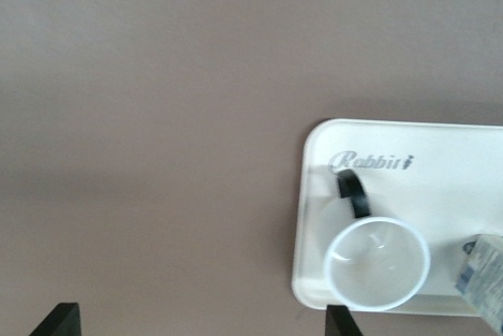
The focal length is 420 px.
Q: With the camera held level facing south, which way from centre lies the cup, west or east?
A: West.
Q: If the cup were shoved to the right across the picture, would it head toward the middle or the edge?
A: The edge.
